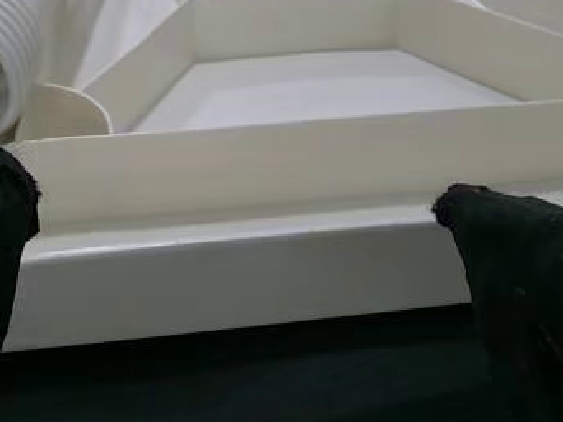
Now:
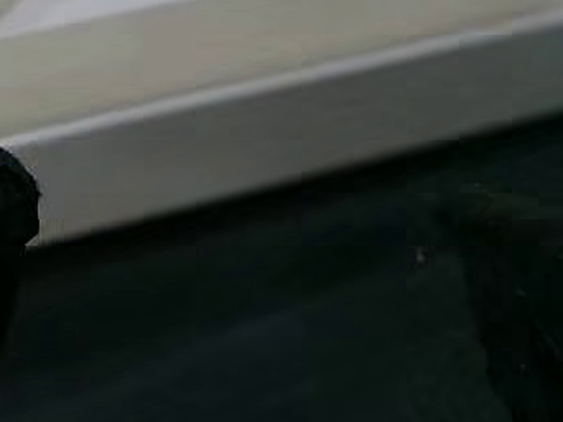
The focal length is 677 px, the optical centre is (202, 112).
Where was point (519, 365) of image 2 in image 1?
on the gripper
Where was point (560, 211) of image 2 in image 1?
on the gripper
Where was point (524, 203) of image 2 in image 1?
on the gripper
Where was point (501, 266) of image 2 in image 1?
on the gripper
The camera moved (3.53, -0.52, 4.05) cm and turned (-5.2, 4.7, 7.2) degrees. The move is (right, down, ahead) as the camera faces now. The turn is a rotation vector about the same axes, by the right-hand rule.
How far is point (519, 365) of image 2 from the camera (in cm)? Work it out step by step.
In image 1: it moves with the camera, so can't triangulate
Depth: about 8.1 cm
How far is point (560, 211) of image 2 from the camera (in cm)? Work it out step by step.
In image 1: it moves with the camera, so can't triangulate
Depth: about 8.0 cm
